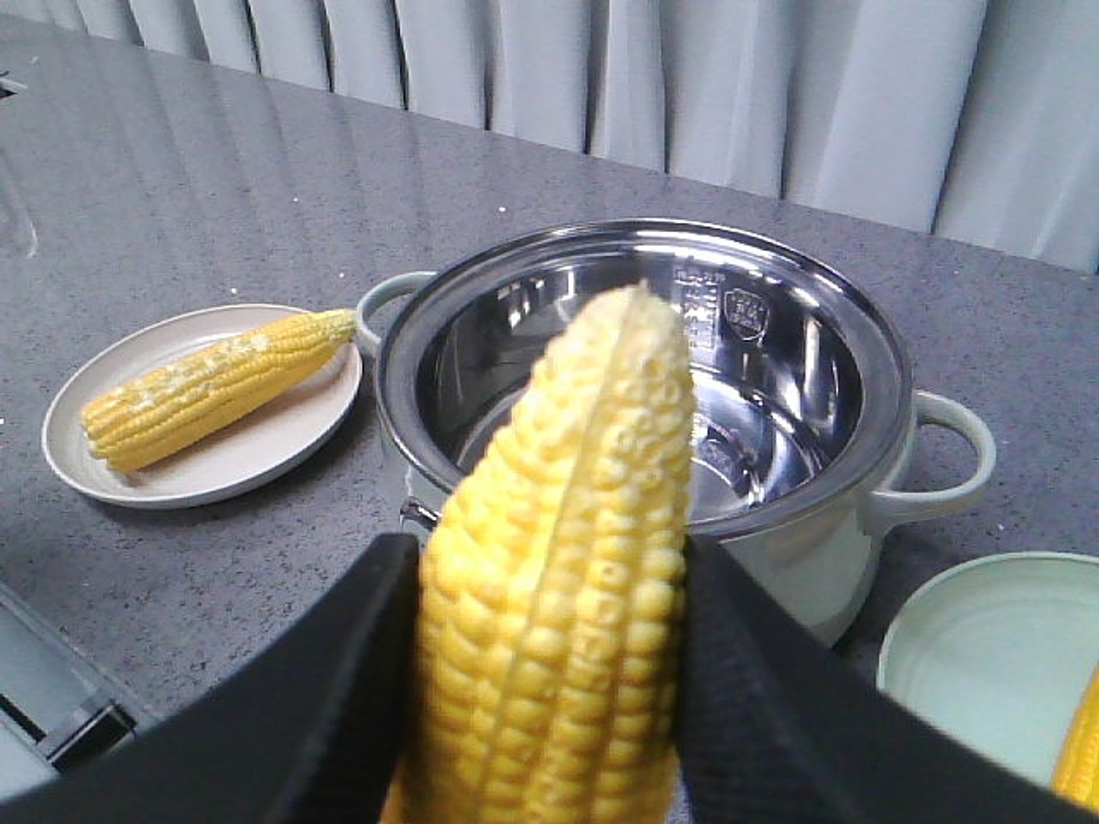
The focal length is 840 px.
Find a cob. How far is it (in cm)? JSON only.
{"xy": [181, 402], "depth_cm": 51.2}
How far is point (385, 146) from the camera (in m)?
0.909
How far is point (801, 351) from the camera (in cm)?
41.7
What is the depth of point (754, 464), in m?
0.447
